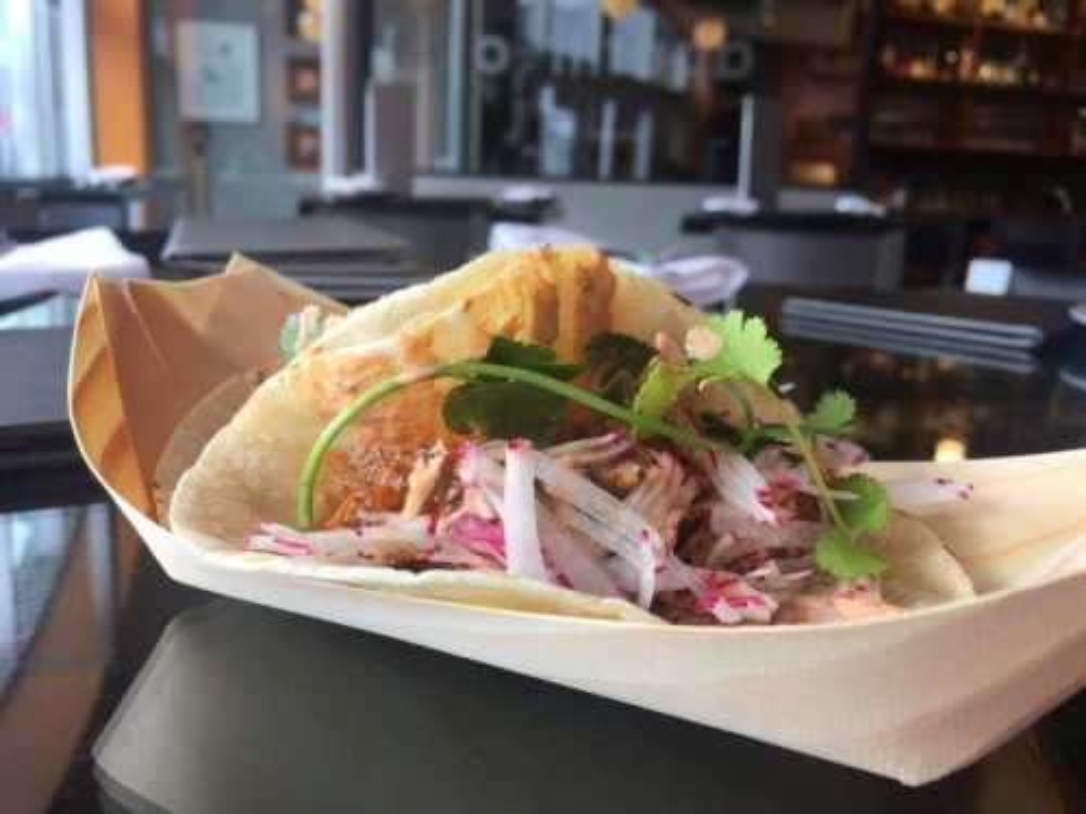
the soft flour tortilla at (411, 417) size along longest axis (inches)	5.5
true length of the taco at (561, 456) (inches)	5.2
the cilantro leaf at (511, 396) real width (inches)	1.0
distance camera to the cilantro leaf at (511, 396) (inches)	10.8
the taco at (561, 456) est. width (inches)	2.4
